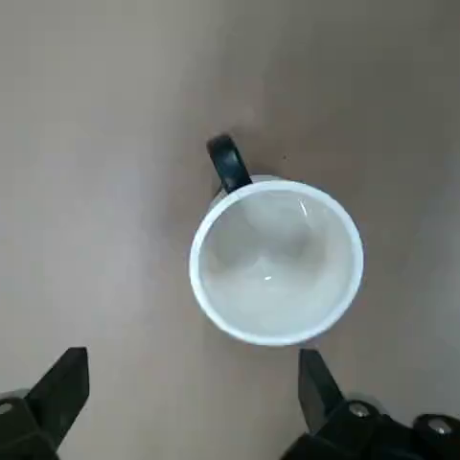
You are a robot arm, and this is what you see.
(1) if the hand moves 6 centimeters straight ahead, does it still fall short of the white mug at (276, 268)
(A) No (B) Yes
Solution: (B)
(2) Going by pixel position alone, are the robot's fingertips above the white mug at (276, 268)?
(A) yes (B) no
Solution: (B)
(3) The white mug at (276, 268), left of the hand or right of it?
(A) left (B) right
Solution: (B)
